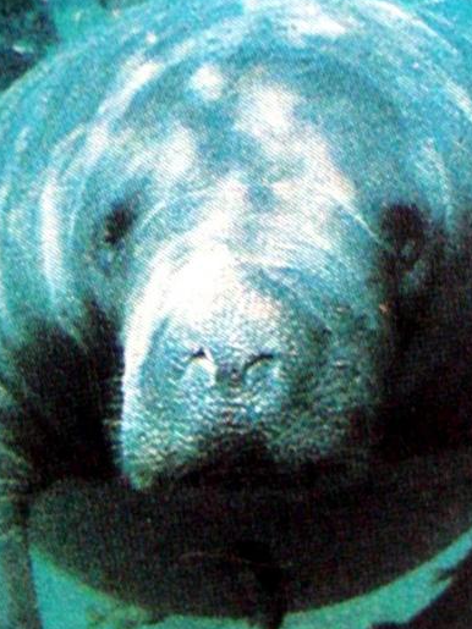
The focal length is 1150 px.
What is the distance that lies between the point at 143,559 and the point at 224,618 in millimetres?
587

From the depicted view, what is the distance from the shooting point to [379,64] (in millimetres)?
3086

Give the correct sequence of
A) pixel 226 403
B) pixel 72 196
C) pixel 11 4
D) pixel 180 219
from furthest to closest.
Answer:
pixel 11 4 → pixel 72 196 → pixel 180 219 → pixel 226 403

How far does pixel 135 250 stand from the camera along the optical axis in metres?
2.62

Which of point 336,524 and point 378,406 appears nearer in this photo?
point 378,406

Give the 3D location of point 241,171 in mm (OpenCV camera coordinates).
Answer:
(12, -318, 2553)

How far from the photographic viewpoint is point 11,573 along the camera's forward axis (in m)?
3.39

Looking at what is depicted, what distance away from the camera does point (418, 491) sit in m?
3.56

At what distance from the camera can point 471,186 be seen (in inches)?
118

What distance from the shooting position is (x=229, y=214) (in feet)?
7.98

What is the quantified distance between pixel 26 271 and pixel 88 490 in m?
0.76

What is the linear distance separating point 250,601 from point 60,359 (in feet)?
3.76

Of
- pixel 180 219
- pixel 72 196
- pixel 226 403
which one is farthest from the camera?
pixel 72 196

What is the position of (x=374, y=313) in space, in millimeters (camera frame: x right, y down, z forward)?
(300, -3, 2511)

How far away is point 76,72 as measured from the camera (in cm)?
371

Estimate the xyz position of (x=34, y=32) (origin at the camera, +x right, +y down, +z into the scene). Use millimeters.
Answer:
(-1281, -1799, 7255)

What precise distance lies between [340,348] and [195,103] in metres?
0.86

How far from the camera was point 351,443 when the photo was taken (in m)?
2.36

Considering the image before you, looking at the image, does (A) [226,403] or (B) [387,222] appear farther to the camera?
(B) [387,222]

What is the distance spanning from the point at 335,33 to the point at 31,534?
212cm

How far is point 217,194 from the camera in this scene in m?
2.50

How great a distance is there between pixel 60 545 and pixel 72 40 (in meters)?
1.87

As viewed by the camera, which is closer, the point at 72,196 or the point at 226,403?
the point at 226,403
